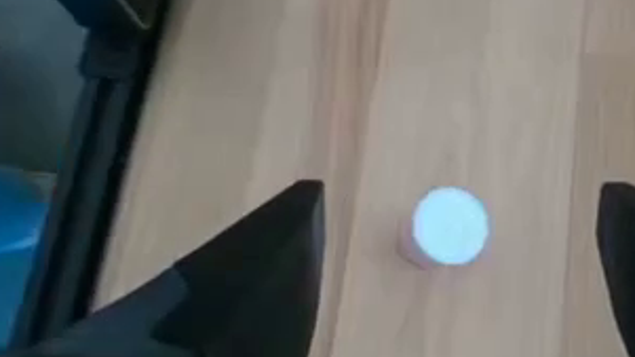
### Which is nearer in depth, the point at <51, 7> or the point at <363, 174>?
point at <363, 174>

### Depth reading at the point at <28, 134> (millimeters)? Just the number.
1094

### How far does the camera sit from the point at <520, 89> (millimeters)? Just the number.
307

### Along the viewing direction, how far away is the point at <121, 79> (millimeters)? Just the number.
301

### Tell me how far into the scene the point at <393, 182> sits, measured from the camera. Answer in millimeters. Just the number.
299

